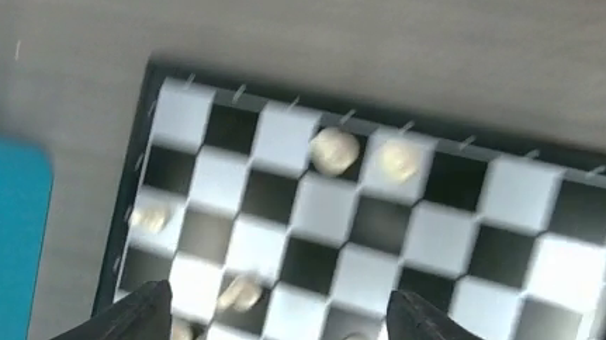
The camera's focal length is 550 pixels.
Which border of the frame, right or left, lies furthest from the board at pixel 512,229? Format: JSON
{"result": "left"}
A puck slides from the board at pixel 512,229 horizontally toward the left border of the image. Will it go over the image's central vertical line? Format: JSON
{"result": "yes"}
